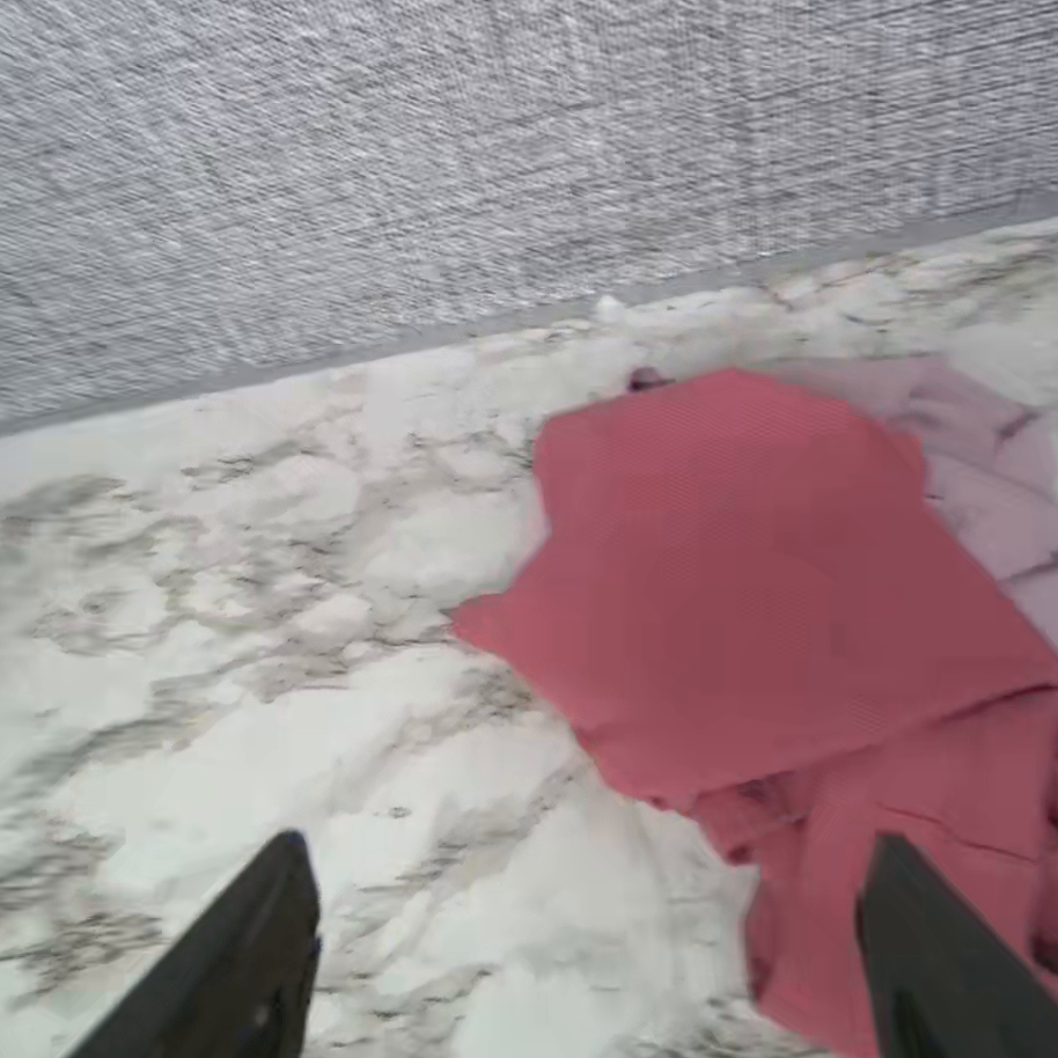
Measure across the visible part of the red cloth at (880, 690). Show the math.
Physical size ≈ 13.2 cm
Opposite edges: (706, 833), (1002, 592)
Size in pixels = √((1002 - 706)² + (833 - 592)²) = 382 px
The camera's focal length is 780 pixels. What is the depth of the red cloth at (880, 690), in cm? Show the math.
Distance = focal length · physical size / size in pixels = 780 · 13.2 / 382 = 27.0 cm
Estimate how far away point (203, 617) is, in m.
0.438
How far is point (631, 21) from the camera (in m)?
0.428
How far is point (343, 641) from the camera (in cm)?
40.9
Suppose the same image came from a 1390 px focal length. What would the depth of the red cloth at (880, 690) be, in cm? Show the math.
Distance = focal length · physical size / size in pixels = 1390 · 13.2 / 382 = 48.0 cm
